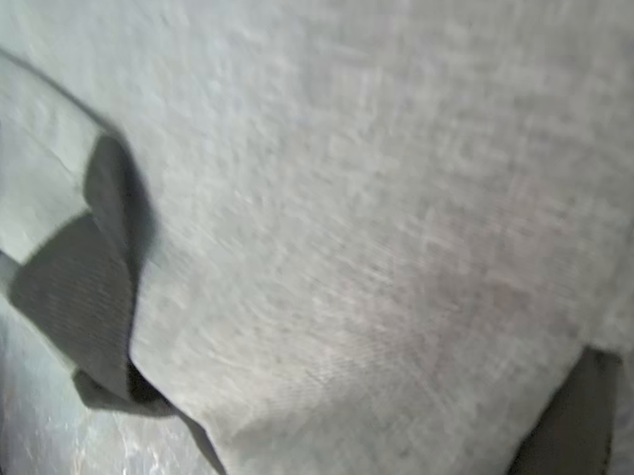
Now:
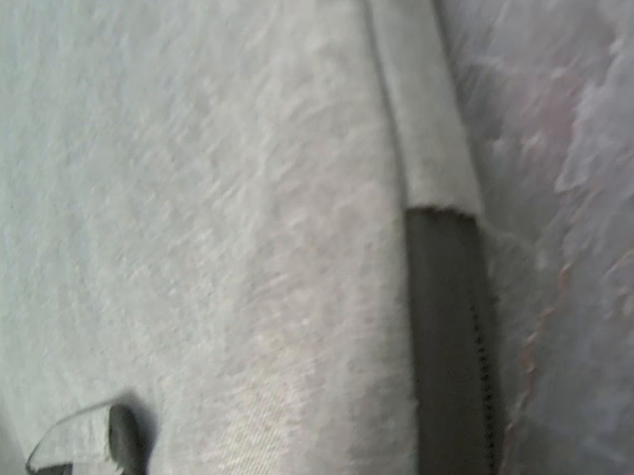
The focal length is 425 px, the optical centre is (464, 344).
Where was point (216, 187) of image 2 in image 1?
out of view
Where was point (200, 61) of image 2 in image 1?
out of view
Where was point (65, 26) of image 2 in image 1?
out of view
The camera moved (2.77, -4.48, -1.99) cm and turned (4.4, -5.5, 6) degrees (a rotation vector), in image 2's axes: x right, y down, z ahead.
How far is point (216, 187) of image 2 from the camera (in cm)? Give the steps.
In image 1: out of view, so can't triangulate
Depth ~ 9.5 cm
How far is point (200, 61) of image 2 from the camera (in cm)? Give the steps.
In image 1: out of view, so can't triangulate
Depth ~ 9.7 cm
